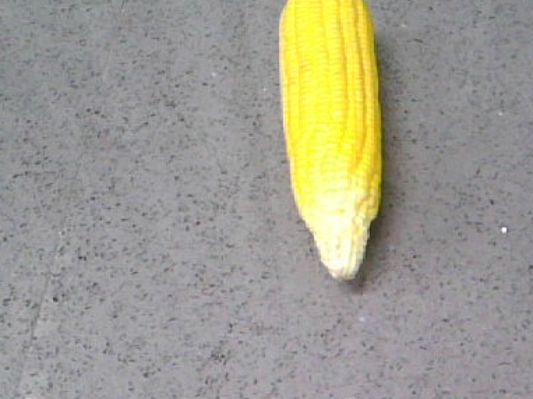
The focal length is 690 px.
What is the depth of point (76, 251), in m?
0.34
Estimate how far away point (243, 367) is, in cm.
30.2
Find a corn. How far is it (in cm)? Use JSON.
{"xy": [327, 31], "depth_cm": 35.1}
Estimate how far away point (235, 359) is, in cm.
30.4
